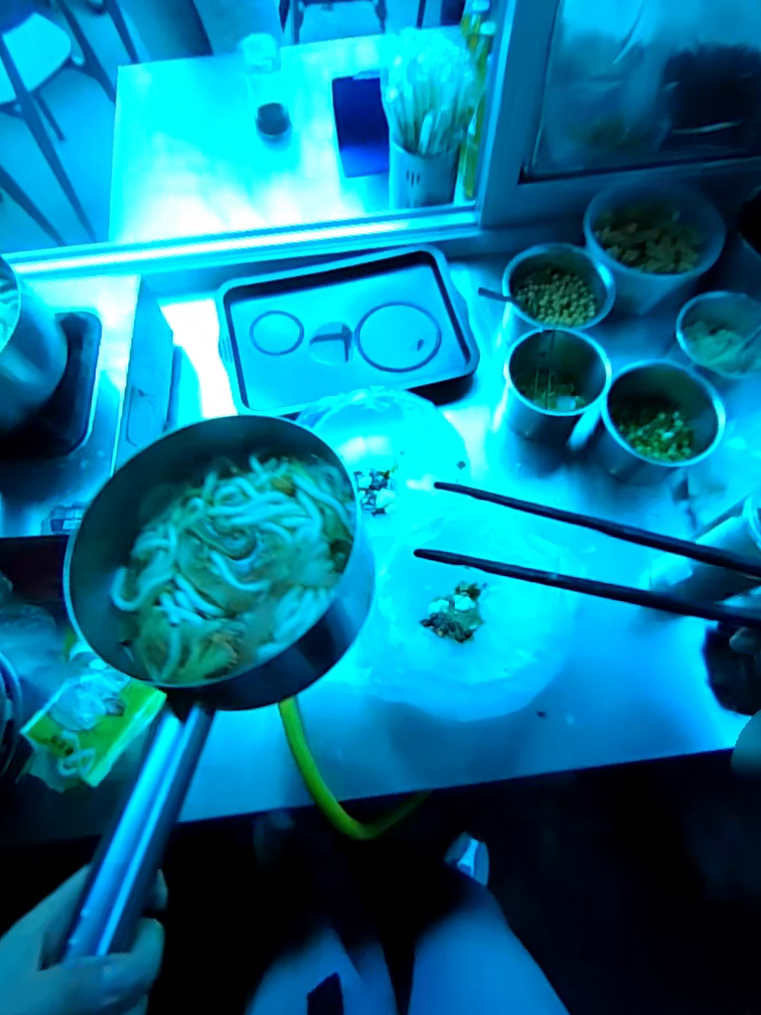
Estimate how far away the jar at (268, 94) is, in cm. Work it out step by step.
Opposite edges: (256, 33), (279, 142)
Actual size ≈ 19.4 cm
Size in pixels = sqrt((279 - 256)^2 + (142 - 33)^2) = 111 px
Focal length ≈ 560 px
Depth = focal length * actual size / size in pixels = 560 * 19.4 / 111 = 97.9 cm
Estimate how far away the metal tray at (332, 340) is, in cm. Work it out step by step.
Opposite edges: (223, 357), (467, 309)
Actual size ≈ 33.6 cm
Size in pixels = sqrt((467 - 223)^2 + (357 - 309)^2) = 249 px
Depth = focal length * actual size / size in pixels = 560 * 33.6 / 249 = 75.6 cm
